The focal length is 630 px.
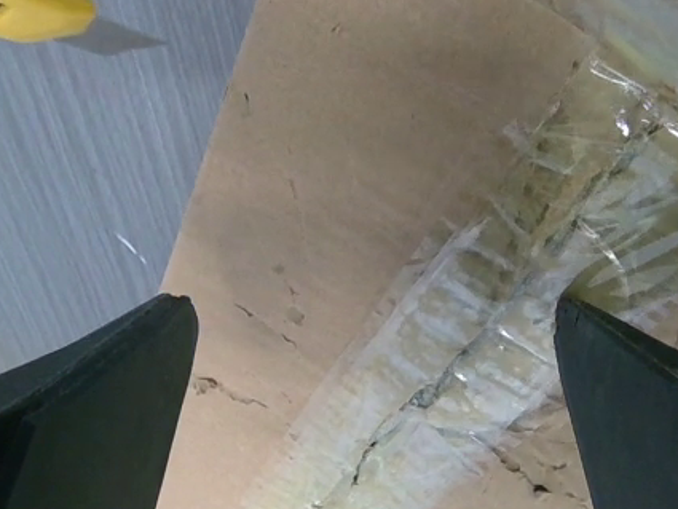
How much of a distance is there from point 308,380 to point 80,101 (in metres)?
0.201

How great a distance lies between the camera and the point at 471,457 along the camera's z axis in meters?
0.180

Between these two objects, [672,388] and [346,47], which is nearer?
[672,388]

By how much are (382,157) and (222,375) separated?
10.3 cm

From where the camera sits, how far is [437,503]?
0.197 meters

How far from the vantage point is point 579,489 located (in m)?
0.167

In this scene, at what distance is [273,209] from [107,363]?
67 mm

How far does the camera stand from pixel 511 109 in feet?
0.390

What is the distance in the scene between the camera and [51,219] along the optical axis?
0.373 metres

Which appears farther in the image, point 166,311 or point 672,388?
point 166,311

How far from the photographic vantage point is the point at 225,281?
0.599 ft

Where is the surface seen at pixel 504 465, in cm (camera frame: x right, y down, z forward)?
(4.7, 5.9, 17.5)

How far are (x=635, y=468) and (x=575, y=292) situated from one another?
0.042 meters

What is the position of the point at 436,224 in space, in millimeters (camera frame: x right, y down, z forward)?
(22, -7, 141)

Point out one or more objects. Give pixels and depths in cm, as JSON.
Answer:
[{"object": "box", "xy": [353, 161], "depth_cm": 14.1}]

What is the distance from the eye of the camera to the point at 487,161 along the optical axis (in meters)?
0.127

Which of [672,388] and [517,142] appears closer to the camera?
[672,388]

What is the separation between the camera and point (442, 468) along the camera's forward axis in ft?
0.618
